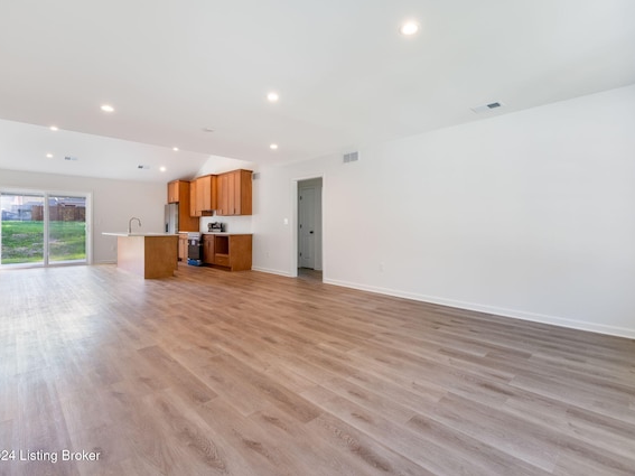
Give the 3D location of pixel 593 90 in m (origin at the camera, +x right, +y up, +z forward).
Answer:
(2.77, 1.48, 2.91)

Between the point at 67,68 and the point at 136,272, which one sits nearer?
the point at 67,68

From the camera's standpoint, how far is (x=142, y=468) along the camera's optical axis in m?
1.36

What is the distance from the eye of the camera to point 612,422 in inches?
63.6

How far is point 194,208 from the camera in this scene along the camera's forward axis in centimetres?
941

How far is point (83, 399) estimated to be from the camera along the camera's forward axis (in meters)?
1.93

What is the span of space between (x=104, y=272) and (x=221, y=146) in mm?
4389

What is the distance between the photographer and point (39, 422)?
1.70 m

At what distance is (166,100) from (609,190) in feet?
15.5

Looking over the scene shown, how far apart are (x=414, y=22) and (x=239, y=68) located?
1496 millimetres

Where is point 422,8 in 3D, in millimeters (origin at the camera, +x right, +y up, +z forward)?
(666, 1446, 1879)

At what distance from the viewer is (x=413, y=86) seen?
9.56 feet

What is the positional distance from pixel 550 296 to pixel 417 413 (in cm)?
258

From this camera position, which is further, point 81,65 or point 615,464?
point 81,65

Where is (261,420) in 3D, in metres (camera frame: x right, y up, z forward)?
(-0.31, -1.01, 1.71)

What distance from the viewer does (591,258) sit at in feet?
9.92

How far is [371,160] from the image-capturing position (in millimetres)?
5041

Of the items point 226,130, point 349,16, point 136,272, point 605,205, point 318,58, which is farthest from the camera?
point 136,272

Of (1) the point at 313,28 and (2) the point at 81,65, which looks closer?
(1) the point at 313,28

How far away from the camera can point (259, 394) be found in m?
1.97

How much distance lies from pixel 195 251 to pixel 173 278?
7.25ft

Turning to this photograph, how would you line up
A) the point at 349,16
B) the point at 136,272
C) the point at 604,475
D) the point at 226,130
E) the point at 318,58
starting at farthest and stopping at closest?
the point at 136,272, the point at 226,130, the point at 318,58, the point at 349,16, the point at 604,475

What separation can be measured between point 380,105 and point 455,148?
4.39 feet
